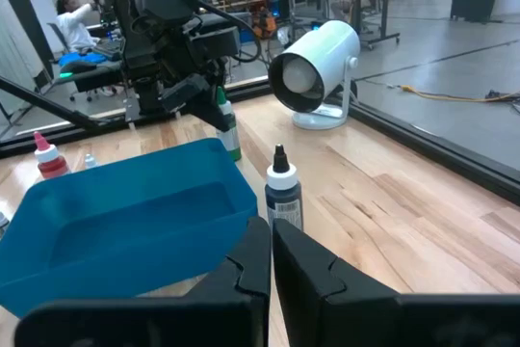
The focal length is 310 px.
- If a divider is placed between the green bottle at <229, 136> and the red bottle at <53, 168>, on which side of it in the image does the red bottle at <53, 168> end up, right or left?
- left
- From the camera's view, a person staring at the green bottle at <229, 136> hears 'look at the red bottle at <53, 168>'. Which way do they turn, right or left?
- left
